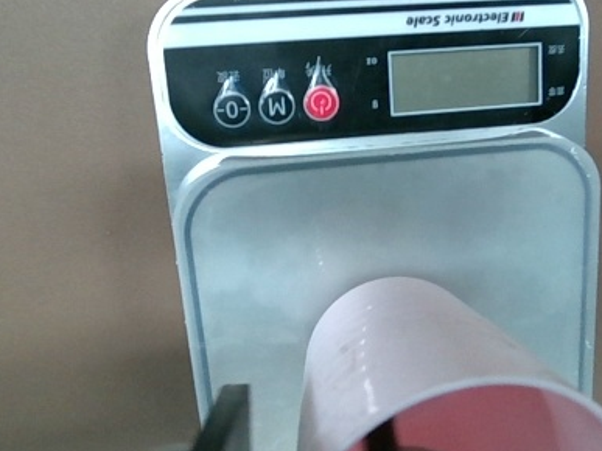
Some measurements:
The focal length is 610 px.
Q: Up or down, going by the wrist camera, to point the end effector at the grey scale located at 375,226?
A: Up
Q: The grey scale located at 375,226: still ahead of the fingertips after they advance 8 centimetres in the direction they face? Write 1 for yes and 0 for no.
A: 0
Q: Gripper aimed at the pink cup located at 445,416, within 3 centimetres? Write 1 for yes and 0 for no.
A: 0
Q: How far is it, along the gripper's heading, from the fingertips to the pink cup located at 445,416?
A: 2.3 centimetres
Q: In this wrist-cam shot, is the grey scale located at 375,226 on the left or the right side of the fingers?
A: Right
